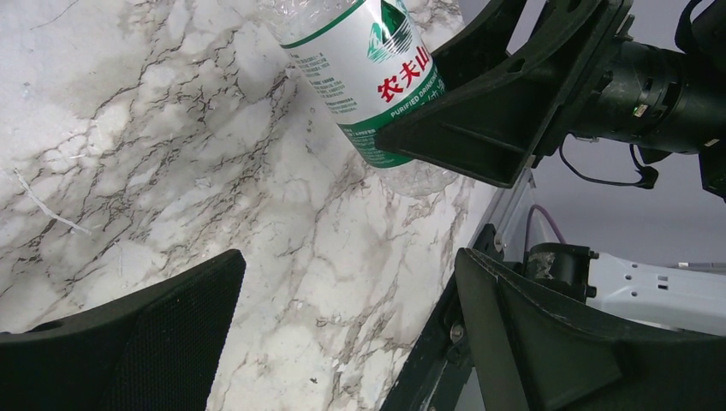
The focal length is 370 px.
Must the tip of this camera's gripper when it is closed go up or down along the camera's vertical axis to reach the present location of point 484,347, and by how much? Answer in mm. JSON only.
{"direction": "down", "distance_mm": 25}

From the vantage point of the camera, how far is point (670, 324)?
377 millimetres

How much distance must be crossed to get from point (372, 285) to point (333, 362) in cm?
8.2

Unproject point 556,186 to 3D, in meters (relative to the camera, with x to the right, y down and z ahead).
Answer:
(0.364, -0.046, 0.709)

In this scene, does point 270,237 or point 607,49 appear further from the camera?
point 270,237

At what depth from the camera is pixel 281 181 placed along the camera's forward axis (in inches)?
11.75

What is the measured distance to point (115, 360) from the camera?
7.4cm

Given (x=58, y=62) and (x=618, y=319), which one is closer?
(x=618, y=319)

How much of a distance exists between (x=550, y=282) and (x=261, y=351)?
326mm

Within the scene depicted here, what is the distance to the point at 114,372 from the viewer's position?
73 millimetres

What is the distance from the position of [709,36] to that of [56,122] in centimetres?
34.3

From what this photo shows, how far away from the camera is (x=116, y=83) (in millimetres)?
216

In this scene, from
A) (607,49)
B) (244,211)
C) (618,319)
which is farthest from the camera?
(244,211)

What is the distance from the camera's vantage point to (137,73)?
225 millimetres

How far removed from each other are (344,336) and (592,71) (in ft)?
0.904

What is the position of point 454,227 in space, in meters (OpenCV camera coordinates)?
(0.119, 0.023, 0.502)

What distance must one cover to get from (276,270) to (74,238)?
13.0cm

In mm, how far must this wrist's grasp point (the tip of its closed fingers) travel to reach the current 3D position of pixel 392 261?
253

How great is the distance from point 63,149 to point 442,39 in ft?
1.517

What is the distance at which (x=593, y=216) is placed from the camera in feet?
2.309

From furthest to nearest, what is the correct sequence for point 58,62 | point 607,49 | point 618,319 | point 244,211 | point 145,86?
point 244,211 > point 145,86 > point 58,62 > point 607,49 > point 618,319

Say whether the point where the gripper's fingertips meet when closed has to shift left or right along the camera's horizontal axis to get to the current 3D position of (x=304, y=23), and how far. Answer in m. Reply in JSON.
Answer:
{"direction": "left", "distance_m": 0.021}

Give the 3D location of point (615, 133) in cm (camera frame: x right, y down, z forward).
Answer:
(14.8, -4.6, 21.8)

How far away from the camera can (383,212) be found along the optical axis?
393mm

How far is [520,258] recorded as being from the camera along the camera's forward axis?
2.183 feet

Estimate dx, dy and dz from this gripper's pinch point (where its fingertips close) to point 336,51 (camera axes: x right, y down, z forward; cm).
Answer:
(-0.7, -9.4, 2.7)

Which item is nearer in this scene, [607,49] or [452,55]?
[607,49]
